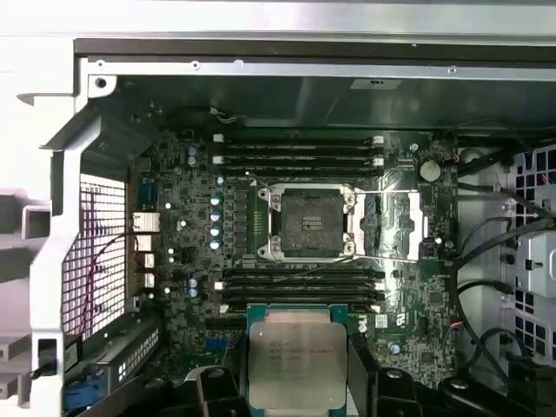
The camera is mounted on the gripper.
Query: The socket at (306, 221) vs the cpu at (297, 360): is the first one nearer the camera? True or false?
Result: False.
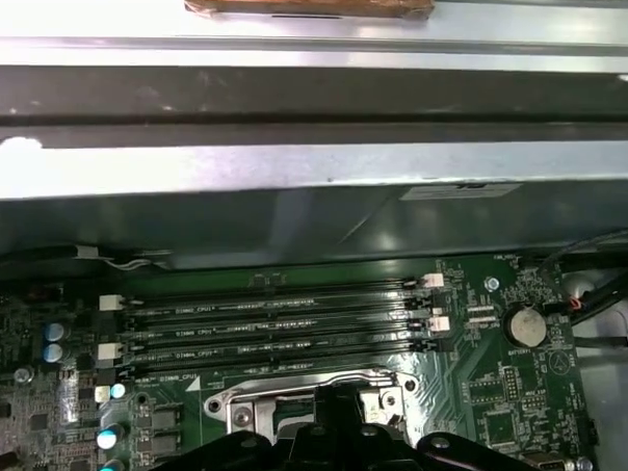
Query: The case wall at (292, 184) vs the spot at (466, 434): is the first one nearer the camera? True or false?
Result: True.
